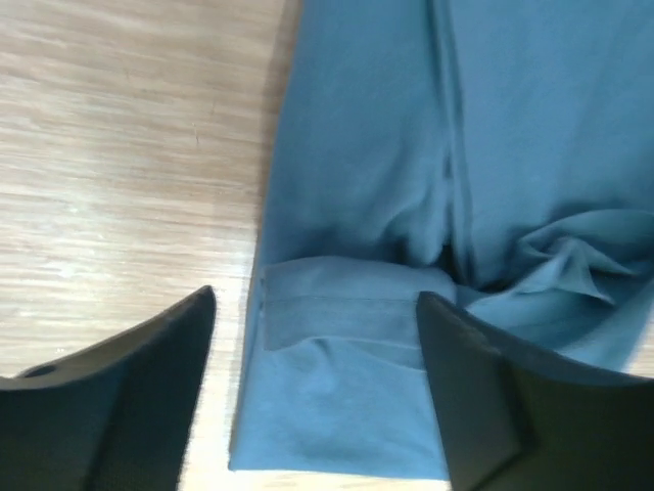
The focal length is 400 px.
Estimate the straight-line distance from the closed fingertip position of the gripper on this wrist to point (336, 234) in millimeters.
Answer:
55

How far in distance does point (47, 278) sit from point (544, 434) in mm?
212

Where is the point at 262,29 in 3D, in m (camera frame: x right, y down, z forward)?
(-0.028, -0.093, 0.170)

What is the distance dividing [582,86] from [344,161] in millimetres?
124

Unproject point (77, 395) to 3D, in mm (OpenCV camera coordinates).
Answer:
(-40, 23, 63)

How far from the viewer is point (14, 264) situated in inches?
7.30

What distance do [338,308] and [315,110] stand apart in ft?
0.290

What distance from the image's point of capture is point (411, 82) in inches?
7.04

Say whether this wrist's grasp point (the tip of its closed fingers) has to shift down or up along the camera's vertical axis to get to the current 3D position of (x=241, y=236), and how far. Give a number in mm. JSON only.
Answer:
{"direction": "up", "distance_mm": 24}

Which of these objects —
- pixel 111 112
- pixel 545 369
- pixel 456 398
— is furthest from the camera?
pixel 111 112

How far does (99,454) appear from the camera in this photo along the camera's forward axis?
6.9 centimetres

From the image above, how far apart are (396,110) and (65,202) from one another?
0.156m

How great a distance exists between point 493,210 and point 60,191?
205 millimetres

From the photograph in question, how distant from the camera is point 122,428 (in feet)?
0.252

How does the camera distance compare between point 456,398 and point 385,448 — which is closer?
point 456,398

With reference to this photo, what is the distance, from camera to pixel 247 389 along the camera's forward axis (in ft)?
0.742

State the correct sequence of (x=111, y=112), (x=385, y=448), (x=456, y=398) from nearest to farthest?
1. (x=456, y=398)
2. (x=111, y=112)
3. (x=385, y=448)

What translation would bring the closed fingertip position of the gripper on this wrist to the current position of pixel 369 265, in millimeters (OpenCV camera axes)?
(23, -10, 38)

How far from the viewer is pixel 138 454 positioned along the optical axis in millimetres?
84

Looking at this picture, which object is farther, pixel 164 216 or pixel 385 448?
pixel 385 448

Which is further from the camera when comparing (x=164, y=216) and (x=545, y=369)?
(x=164, y=216)

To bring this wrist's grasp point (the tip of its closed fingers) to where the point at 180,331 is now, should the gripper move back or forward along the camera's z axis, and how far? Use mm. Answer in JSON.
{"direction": "back", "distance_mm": 41}

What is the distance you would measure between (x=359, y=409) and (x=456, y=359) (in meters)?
0.161

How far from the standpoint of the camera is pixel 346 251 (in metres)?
0.200

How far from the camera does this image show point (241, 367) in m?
0.231

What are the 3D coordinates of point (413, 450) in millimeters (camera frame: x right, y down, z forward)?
(57, 135, 266)

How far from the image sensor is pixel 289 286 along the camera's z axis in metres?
0.181
